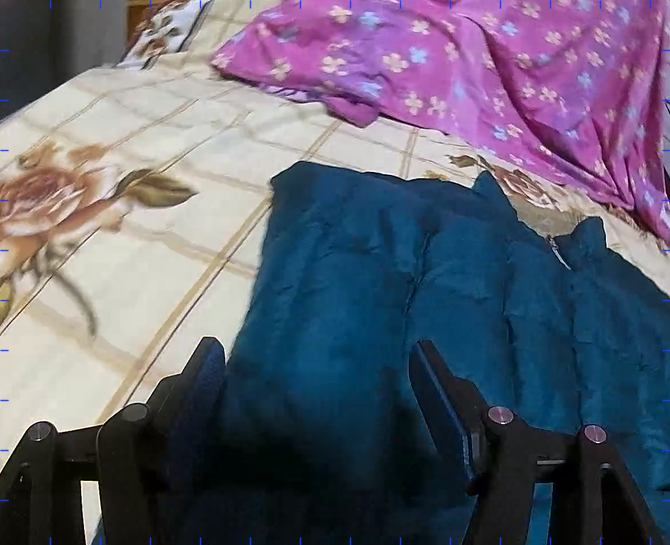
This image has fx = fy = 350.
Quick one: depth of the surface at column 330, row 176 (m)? 0.228
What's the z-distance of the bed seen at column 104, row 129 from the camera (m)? 0.330
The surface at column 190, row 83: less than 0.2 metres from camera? No.
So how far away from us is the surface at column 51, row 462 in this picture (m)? 0.048
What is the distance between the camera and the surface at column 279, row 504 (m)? 0.100
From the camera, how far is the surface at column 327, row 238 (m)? 0.186
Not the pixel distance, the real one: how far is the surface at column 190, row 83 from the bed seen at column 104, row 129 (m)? 0.209
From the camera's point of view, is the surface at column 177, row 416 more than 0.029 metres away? Yes.
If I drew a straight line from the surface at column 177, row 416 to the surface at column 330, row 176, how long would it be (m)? 0.189
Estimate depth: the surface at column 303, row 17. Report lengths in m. 0.479
